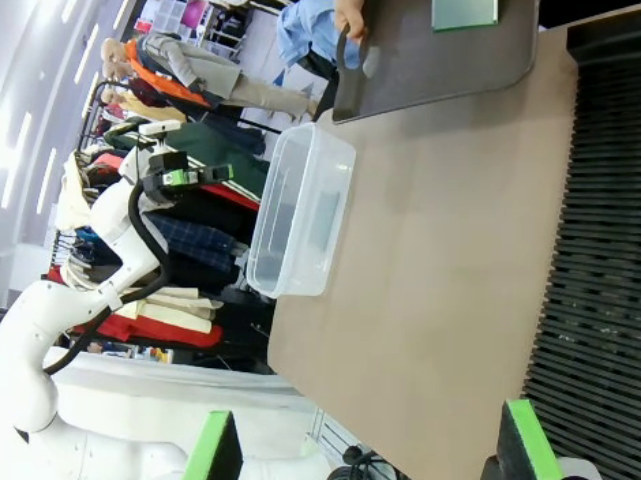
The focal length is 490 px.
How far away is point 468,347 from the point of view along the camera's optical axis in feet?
1.814

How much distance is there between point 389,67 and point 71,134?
22.416 ft

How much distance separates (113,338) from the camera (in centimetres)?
203.0

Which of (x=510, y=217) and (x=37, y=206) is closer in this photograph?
(x=510, y=217)

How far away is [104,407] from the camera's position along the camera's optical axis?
70.19 inches

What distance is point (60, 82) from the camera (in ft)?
17.687

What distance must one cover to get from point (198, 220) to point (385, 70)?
1398mm

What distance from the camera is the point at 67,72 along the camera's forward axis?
5.550 meters

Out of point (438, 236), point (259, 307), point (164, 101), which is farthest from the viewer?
point (164, 101)

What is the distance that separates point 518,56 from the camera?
1.485 ft

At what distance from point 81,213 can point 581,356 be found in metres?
1.882

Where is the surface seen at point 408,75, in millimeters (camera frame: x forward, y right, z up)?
(636, 115, 224)

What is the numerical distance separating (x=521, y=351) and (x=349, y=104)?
463 millimetres

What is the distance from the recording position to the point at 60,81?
17.645 ft

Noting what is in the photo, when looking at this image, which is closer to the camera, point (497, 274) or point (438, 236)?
point (497, 274)

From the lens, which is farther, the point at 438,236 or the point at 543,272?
the point at 438,236

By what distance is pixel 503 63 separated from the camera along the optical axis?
0.472 metres

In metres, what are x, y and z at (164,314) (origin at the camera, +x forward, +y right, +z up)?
(1.997, -0.662, -0.304)

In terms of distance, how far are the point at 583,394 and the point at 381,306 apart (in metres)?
0.390

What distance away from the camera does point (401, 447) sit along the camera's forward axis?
0.616 meters

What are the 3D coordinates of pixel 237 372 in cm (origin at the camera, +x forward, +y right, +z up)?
(242.8, -42.8, -67.1)

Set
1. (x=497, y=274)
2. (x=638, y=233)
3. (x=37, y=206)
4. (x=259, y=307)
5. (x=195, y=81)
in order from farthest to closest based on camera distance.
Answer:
1. (x=37, y=206)
2. (x=195, y=81)
3. (x=259, y=307)
4. (x=497, y=274)
5. (x=638, y=233)

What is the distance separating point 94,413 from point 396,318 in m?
1.583
